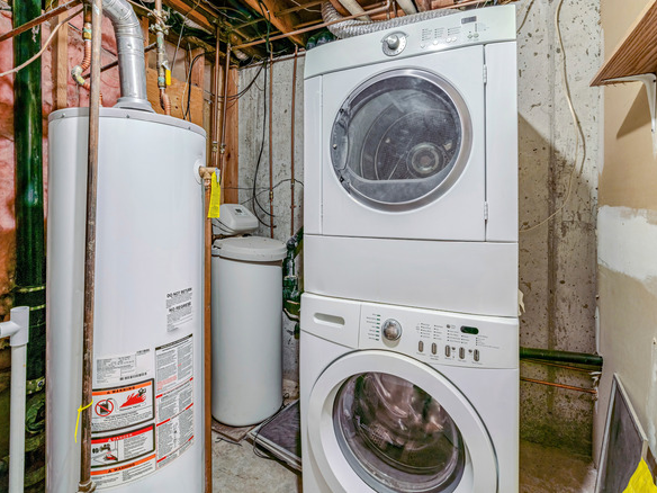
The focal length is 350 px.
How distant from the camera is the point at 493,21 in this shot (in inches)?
42.3

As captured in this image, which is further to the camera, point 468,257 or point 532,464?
point 532,464

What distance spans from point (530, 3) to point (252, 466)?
2650 mm

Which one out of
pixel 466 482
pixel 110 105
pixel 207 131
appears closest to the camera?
pixel 466 482

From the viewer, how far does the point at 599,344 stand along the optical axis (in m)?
1.62

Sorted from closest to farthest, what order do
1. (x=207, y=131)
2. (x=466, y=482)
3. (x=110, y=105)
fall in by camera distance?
(x=466, y=482), (x=110, y=105), (x=207, y=131)

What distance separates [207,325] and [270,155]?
1432mm

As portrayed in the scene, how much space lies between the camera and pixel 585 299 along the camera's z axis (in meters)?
1.69

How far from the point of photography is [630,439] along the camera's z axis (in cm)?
103

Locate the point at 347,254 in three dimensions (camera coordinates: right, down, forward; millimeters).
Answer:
(69, 31, 1303)

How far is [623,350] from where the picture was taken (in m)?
1.24

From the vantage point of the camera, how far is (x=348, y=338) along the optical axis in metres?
1.25

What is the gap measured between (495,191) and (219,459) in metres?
1.73

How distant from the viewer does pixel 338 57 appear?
4.27 ft

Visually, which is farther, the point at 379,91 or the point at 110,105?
the point at 110,105

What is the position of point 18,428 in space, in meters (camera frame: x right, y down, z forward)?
(-0.85, 0.50, 0.96)

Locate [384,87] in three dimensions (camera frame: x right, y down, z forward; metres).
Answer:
(0.20, -0.56, 1.24)

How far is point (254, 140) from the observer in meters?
2.44

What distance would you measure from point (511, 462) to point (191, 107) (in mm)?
2131

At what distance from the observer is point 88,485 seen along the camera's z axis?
868 millimetres

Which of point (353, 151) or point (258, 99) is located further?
point (258, 99)

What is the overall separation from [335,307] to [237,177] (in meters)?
1.54

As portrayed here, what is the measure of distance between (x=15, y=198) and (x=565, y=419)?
256 cm
